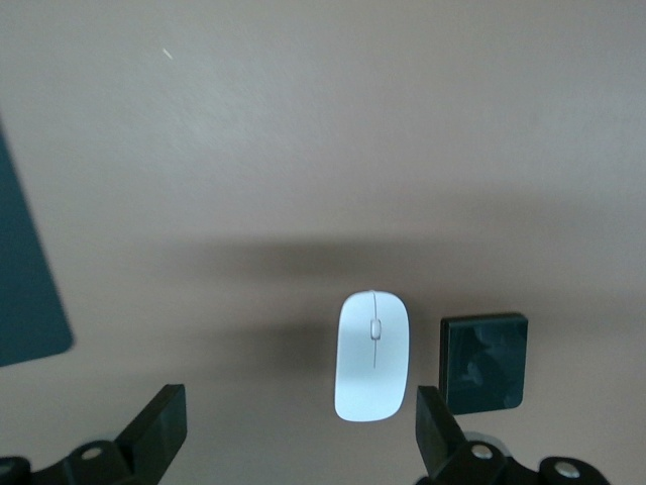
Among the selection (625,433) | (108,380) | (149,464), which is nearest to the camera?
(149,464)

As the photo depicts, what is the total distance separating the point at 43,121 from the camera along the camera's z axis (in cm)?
26.8

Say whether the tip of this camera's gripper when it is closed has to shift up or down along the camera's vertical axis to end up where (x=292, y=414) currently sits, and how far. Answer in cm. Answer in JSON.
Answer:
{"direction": "down", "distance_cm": 8.1}

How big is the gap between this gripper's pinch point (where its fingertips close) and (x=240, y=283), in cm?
15.7

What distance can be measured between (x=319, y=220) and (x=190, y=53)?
0.15 metres

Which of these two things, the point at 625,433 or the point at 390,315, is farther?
the point at 625,433

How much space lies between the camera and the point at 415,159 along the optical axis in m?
0.31

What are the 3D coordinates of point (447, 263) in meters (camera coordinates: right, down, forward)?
(0.102, 0.014, 0.329)

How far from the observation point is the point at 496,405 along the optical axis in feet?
1.15

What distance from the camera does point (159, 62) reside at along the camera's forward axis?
10.72 inches

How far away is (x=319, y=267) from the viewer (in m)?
0.31

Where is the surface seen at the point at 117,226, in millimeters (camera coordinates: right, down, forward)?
(-154, -15, 286)

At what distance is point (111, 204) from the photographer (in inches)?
11.15

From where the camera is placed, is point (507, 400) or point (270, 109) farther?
point (507, 400)

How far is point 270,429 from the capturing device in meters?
0.33

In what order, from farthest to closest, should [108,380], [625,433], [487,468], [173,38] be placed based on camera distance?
[625,433] → [108,380] → [173,38] → [487,468]

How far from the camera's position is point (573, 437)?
0.38 m

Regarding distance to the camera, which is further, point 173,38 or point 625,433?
point 625,433

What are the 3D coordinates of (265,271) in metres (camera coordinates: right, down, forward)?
(-0.047, 0.019, 0.308)

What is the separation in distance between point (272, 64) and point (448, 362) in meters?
0.28

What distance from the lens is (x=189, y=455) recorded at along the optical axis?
32.4 centimetres

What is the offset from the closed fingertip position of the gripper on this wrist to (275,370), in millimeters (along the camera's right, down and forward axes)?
(-32, 40, 159)

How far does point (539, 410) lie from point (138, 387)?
1.180ft

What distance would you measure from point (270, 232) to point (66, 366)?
187mm

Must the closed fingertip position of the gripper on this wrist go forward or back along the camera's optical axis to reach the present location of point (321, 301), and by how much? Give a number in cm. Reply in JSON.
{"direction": "forward", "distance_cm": 15.5}

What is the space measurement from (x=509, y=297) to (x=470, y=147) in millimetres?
136

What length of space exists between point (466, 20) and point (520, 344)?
270 millimetres
